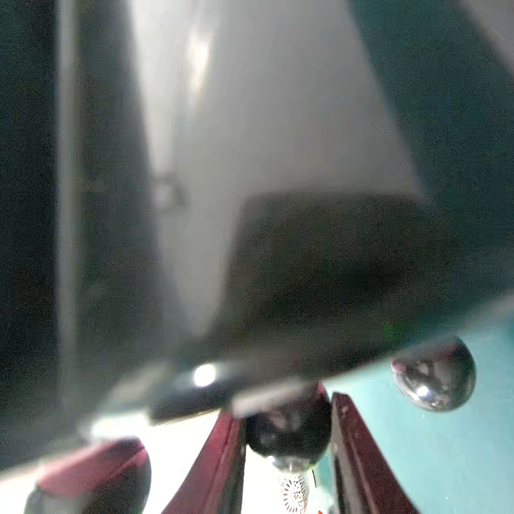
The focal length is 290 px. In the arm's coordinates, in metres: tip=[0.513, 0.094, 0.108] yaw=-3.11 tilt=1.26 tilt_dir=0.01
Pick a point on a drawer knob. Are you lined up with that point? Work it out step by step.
Drawer knob: at (289, 438)
Where the gripper would land if lowered straight down: (403, 378)
Offset right in the picture ≈ 0.010 m, after correcting for the viewing angle (in raw pixels, the point is left of the landing spot)
Offset up in the picture ≈ 0.003 m
Picture right, in the arm's axes = (cos(yaw), sin(yaw)) = (cos(-3.11), sin(-3.11)) = (-1.000, -0.032)
Picture up, in the arm's axes = (-sin(yaw), cos(yaw)) = (0.032, -1.000)
Move = offset right × picture right + offset up × picture up = 0.010 × (-1.000, -0.032) + 0.003 × (0.032, -1.000) = (-0.010, -0.003) m
Target = tip + move = (0.513, 0.094) + (-0.010, -0.003) = (0.503, 0.091) m
Length of the move = √((-0.010)² + (-0.003)²) = 0.010 m
Lined up (within 0.02 m)? 0.010 < 0.02, so yes
